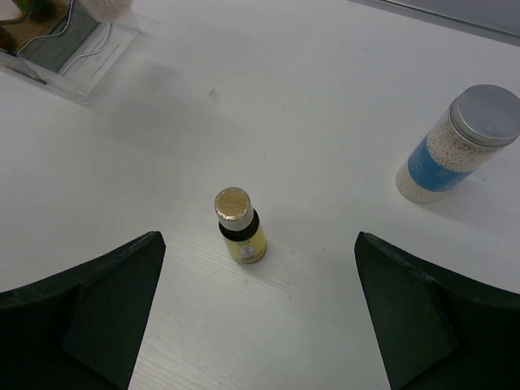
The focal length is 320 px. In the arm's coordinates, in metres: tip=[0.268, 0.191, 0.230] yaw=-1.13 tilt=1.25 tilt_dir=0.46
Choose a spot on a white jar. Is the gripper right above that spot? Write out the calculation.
White jar: at (479, 123)
Spot straight below the gripper: (270, 289)
Error right in the picture ≈ 0.178 m
Error up in the picture ≈ 0.116 m
Picture right, in the arm's axes = (cos(yaw), sin(yaw)) = (cos(-1.13), sin(-1.13)) = (0.427, -0.904)
Picture up, in the arm's axes = (-sin(yaw), cos(yaw)) = (0.904, 0.427)
Move = error right · picture right + error up · picture up = 0.178 · (0.427, -0.904) + 0.116 · (0.904, 0.427) = (0.181, -0.111) m
Target = tip + move = (0.268, 0.191) + (0.181, -0.111) = (0.449, 0.080) m
Length of the move = √(0.181² + (-0.111)²) = 0.212 m
Lined up (within 0.02 m)? 0.212 ≥ 0.02, so no
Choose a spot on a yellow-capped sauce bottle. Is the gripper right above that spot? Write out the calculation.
Yellow-capped sauce bottle: at (239, 221)
Spot straight below the gripper: (270, 289)
Error right in the picture ≈ -0.020 m
Error up in the picture ≈ 0.036 m
Picture right, in the arm's axes = (cos(yaw), sin(yaw)) = (cos(-1.13), sin(-1.13)) = (0.427, -0.904)
Picture up, in the arm's axes = (-sin(yaw), cos(yaw)) = (0.904, 0.427)
Move = error right · picture right + error up · picture up = -0.020 · (0.427, -0.904) + 0.036 · (0.904, 0.427) = (0.024, 0.033) m
Target = tip + move = (0.268, 0.191) + (0.024, 0.033) = (0.292, 0.224) m
Length of the move = √(0.024² + 0.033²) = 0.041 m
Lined up (within 0.02 m)? 0.041 ≥ 0.02, so no
